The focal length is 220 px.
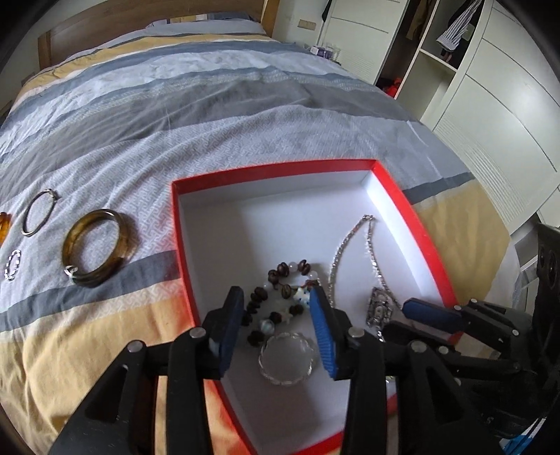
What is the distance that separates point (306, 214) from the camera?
0.644 ft

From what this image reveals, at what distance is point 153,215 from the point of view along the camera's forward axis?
16.5 centimetres

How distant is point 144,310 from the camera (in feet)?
0.404

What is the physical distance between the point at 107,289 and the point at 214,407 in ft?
0.374

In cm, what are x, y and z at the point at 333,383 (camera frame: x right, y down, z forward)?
(4.2, 10.9, 12.8)

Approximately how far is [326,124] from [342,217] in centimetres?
16.7

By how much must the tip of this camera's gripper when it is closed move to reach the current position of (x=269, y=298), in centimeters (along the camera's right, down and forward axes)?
(-0.5, 1.0, 2.0)

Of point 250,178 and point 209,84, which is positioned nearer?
point 250,178

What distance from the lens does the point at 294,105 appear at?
27.8cm

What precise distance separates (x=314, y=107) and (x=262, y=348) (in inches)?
13.57

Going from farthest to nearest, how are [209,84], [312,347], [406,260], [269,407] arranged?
[209,84]
[406,260]
[312,347]
[269,407]

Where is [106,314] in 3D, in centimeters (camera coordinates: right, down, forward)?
(-12.5, 5.7, 11.2)

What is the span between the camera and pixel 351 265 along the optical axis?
0.180m

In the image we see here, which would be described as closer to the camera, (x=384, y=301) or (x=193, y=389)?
(x=193, y=389)

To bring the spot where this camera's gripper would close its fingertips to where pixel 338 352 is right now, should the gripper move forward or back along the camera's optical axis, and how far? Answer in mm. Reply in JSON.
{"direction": "back", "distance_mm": 60}

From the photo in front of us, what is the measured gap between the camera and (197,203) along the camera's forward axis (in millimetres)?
167

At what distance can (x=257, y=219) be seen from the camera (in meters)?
0.183

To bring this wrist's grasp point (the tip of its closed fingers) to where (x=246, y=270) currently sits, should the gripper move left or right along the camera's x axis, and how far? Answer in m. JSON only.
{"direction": "left", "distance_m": 0.023}

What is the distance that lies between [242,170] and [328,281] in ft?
0.367

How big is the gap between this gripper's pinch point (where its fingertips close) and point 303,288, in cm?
3.2

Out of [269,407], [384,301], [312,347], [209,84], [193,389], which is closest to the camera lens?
[193,389]

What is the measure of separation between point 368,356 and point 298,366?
0.281 ft

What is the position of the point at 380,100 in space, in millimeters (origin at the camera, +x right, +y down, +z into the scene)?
(277, -360, 442)

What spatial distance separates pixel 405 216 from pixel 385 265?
0.054 m

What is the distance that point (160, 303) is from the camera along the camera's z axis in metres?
0.129

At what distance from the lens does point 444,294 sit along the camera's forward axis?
15.4 centimetres
